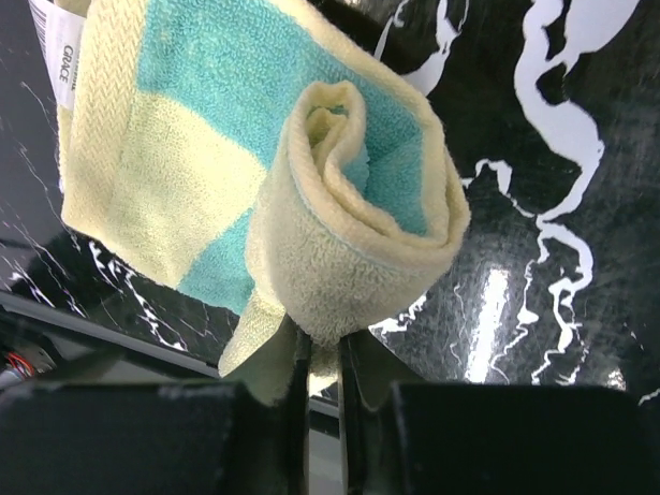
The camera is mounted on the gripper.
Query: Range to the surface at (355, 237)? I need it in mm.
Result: 90 mm.
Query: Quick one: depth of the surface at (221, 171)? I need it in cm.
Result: 14.6 cm.
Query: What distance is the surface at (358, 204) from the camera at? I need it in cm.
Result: 9.2 cm.
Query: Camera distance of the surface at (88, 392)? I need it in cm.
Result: 3.3 cm.
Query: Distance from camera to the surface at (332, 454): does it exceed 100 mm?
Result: Yes.
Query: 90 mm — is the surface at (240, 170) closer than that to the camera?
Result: No.
